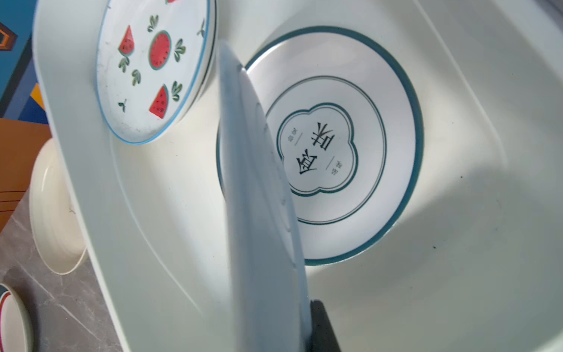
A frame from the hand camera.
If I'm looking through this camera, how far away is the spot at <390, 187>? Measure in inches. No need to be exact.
7in
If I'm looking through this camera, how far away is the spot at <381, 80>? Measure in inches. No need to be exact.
7in
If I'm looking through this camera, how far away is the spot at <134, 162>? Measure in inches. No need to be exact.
12in
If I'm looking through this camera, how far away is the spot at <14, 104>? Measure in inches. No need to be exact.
16in
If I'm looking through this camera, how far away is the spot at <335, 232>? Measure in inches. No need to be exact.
8in
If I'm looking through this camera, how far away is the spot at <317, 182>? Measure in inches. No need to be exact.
8in
